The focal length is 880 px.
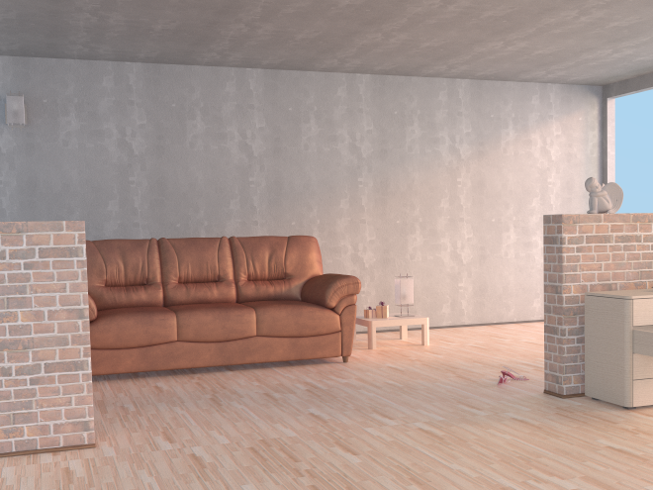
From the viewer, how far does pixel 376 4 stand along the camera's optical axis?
587 centimetres

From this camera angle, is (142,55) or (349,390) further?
(142,55)

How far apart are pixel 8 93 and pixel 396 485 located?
17.4 ft

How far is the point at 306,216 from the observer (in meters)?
8.26

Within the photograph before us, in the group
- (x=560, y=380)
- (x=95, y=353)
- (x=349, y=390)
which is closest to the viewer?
(x=560, y=380)

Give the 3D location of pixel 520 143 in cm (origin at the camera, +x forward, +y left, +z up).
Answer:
(896, -199, 104)

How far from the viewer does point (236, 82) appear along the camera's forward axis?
8.06m

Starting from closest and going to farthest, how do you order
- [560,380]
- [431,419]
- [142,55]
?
[431,419] < [560,380] < [142,55]

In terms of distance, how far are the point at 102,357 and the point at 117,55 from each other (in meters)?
2.77

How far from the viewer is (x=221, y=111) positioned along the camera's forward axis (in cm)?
801

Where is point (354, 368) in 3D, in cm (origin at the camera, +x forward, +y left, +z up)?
(627, -20, -89)

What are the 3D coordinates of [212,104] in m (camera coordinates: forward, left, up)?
(7.99, 1.01, 1.24)

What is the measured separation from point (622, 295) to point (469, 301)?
13.8ft

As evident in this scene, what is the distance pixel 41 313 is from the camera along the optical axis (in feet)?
13.4

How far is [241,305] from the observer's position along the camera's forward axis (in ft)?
21.6

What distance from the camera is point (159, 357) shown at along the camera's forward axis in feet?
20.1

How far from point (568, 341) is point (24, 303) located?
2896 mm

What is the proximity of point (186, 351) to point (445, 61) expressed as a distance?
3545mm

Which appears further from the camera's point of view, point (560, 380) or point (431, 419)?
point (560, 380)

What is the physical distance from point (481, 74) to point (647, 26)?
2187 millimetres

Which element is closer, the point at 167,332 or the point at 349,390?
the point at 349,390

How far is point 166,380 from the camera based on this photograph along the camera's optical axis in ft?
19.7

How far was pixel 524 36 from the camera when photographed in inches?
269
